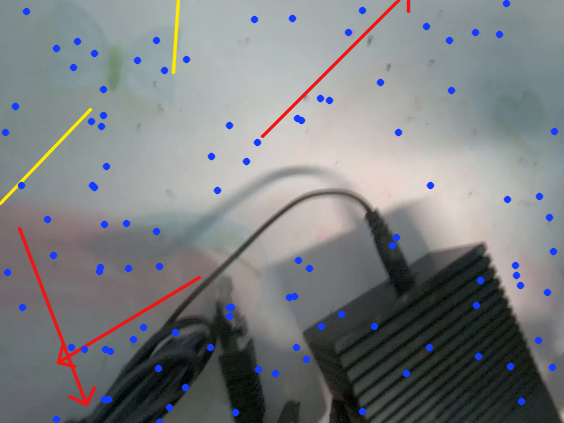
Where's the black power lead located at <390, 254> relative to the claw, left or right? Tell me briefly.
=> Hmm, right.
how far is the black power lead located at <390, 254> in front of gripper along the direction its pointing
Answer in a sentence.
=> That'd be 26 mm.
